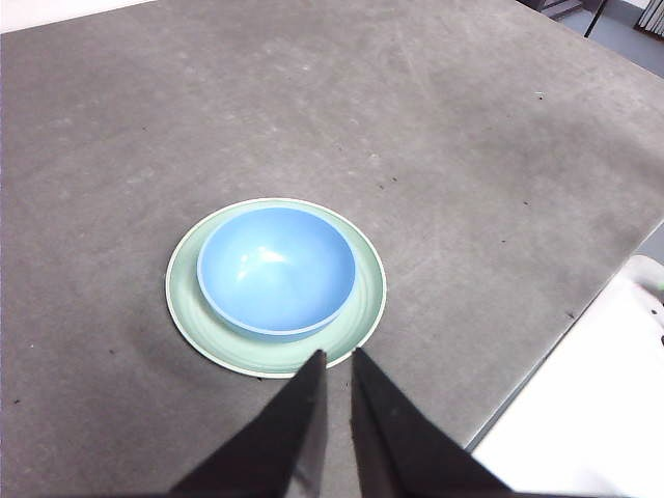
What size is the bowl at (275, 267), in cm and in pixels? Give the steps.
Physical size ≈ 14.3 cm
Edge pixels: (197, 274), (355, 274)
Apparent size = 355 - 197 = 158 px
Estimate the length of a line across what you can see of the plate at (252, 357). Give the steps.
Physical size ≈ 20.7 cm
Edge pixels: (166, 287), (386, 287)
Apparent size = 386 - 166 = 220 px
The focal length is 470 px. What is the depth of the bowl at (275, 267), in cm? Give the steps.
Depth = focal length × physical size / apparent size = 470 × 14.3 / 158 = 42.5 cm
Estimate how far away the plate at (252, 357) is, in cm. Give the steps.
Depth = focal length × physical size / apparent size = 470 × 20.7 / 220 = 44.2 cm
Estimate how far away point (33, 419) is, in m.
0.352
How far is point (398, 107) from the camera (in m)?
0.682
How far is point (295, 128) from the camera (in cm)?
61.7
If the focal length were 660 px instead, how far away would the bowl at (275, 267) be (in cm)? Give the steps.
Depth = focal length × physical size / apparent size = 660 × 14.3 / 158 = 59.7 cm
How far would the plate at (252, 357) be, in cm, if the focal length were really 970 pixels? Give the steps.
Depth = focal length × physical size / apparent size = 970 × 20.7 / 220 = 91.3 cm
